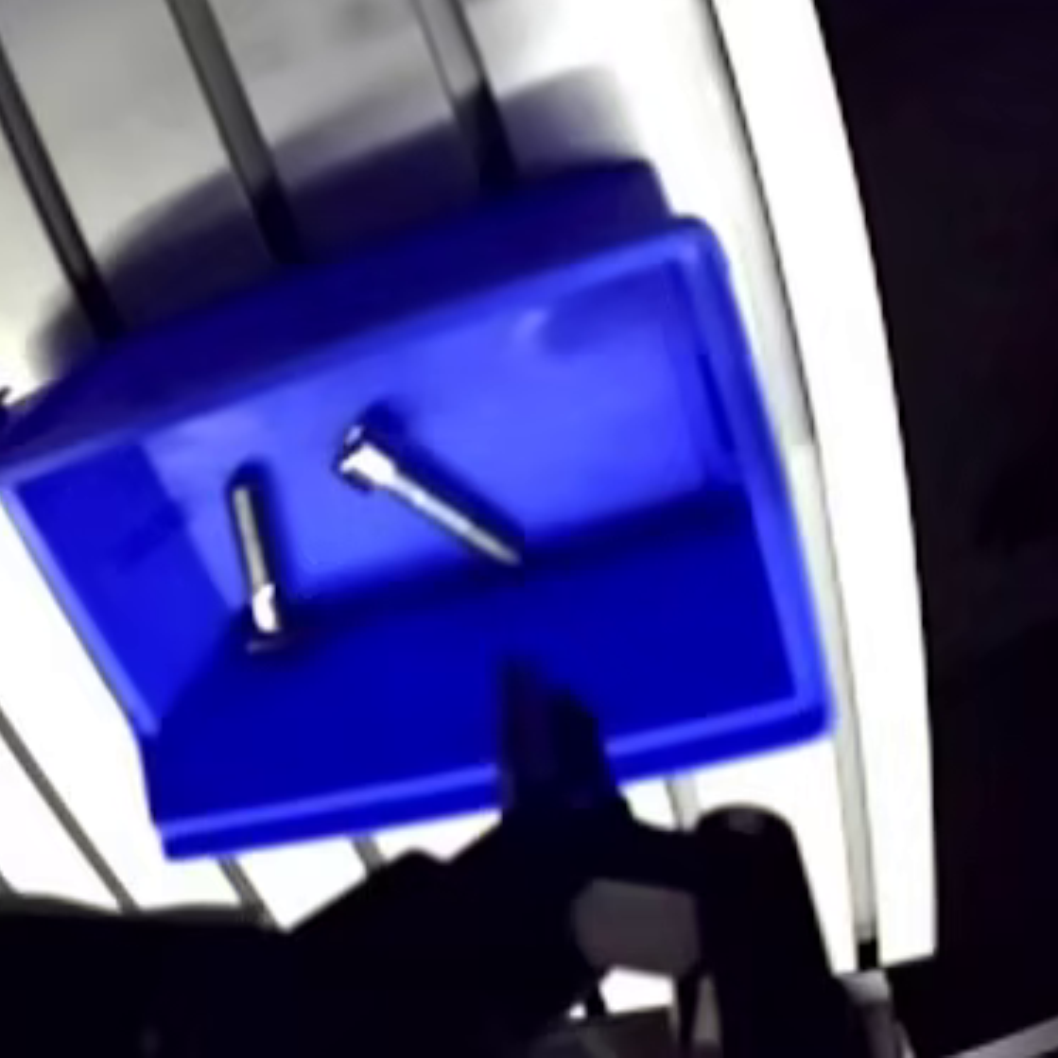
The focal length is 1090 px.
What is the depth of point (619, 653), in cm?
22.9
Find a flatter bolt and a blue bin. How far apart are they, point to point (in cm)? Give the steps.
Flatter bolt: pixel (370, 472), depth ≈ 24.6 cm
Blue bin: pixel (628, 390), depth ≈ 24.0 cm
Gap across the image ≈ 6.1 cm
Depth gap = 24.6 - 24.0 = 0.6 cm
Total distance = √(gap across the image² + depth gap²) = √(6.1² + 0.6²) = 6.1 cm
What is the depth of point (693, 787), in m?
0.308
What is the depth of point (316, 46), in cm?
21.0
